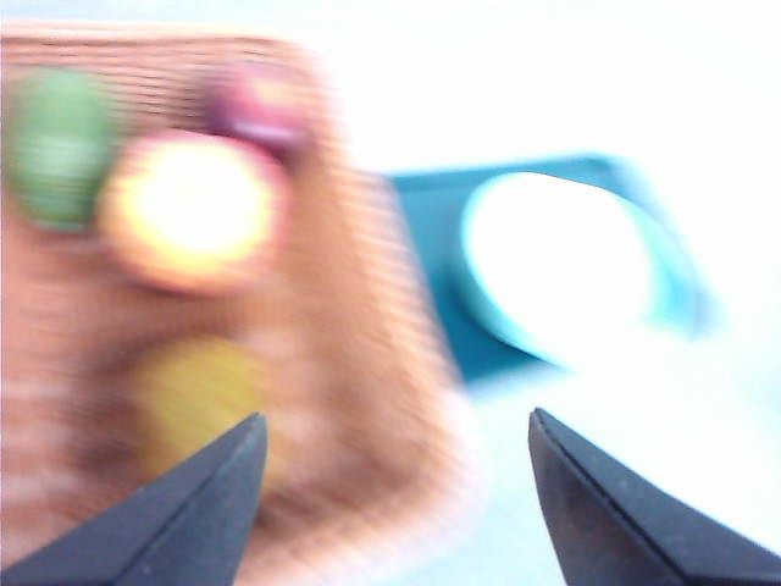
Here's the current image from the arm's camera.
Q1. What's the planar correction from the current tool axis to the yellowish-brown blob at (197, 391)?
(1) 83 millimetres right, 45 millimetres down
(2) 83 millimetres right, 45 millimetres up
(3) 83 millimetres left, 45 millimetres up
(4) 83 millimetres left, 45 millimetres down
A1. 4

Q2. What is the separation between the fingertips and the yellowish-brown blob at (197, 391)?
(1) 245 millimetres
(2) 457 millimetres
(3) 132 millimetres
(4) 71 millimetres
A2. 3

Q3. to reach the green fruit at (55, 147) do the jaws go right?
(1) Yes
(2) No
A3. 2

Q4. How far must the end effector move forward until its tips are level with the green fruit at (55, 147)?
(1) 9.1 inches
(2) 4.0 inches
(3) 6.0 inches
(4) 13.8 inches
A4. 3

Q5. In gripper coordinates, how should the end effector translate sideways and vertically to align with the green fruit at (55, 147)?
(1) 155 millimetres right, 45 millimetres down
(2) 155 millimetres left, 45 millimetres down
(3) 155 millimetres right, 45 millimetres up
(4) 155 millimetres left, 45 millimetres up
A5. 4

